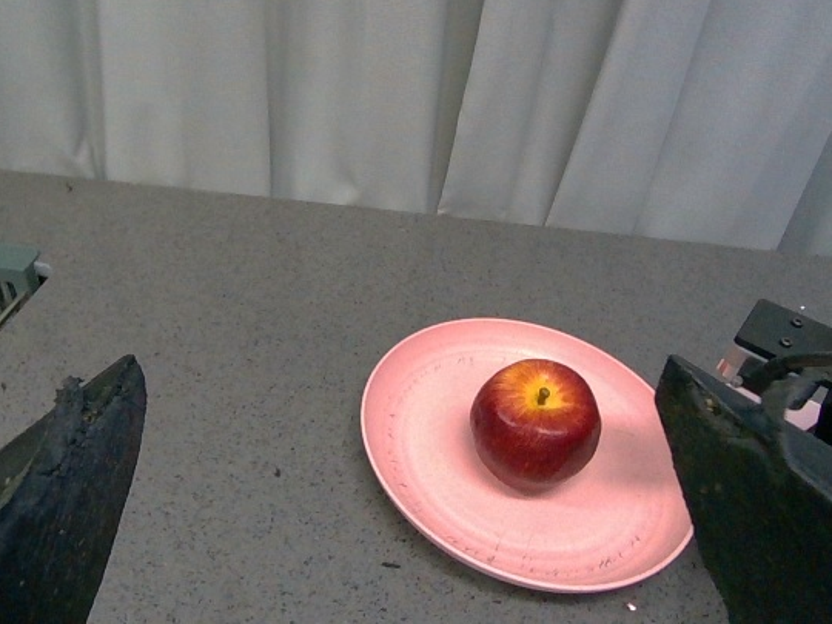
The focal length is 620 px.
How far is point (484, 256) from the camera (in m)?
0.666
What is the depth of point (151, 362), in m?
0.503
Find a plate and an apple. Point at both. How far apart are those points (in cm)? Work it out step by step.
Plate: at (601, 532), depth ≈ 38.8 cm
Apple: at (535, 424), depth ≈ 37.3 cm
Gap across the image ≈ 8.7 cm
Depth gap = 38.8 - 37.3 = 1.5 cm
Distance = √(gap across the image² + depth gap²) = √(8.7² + 1.5²) = 8.8 cm
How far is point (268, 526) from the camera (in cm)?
38.5
